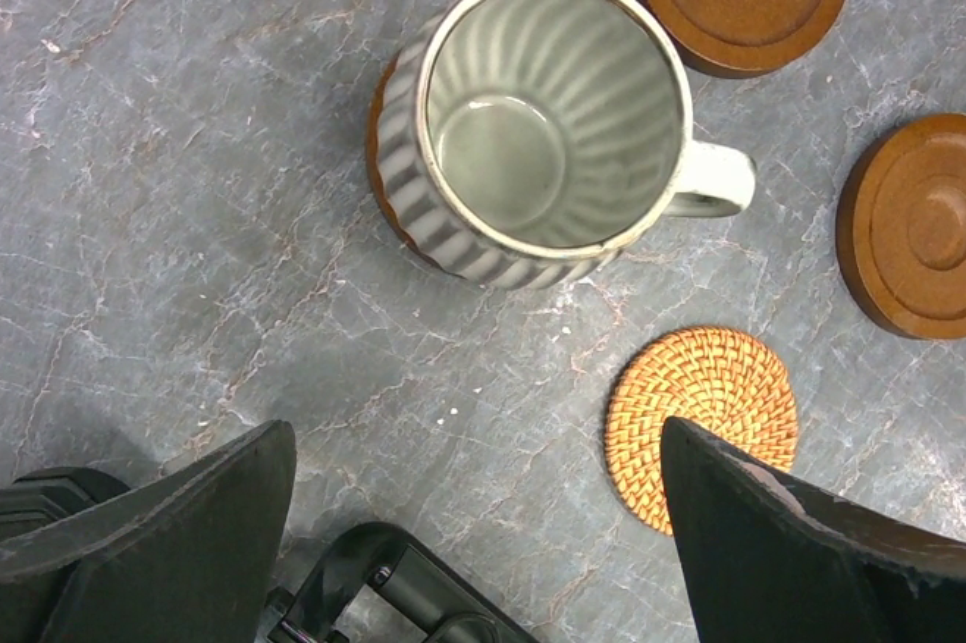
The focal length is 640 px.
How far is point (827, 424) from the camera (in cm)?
31.3
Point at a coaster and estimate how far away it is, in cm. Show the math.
Location: (937, 216)
Edge pixels: (938, 115), (938, 338)
Size in pixels = 338 − 115 = 223 px
True size ≈ 10.7 cm
Distance = focal length × true size / size in pixels = 640 × 10.7 / 223 = 30.7 cm
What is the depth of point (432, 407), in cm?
27.3
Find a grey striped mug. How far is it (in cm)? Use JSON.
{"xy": [535, 150], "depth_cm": 26.1}
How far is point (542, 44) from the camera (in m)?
0.232
